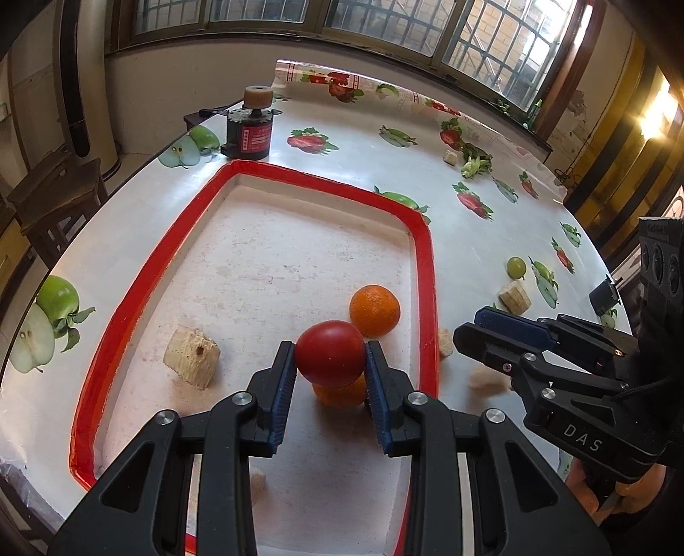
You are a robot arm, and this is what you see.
(1) Is the beige chunk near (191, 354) closer to the image's left edge than to its right edge?
Solution: Yes.
(2) After img = np.fliplr(img), which side of the beige chunk is the red tomato near (331, 350) on, left or right?
Solution: Left.
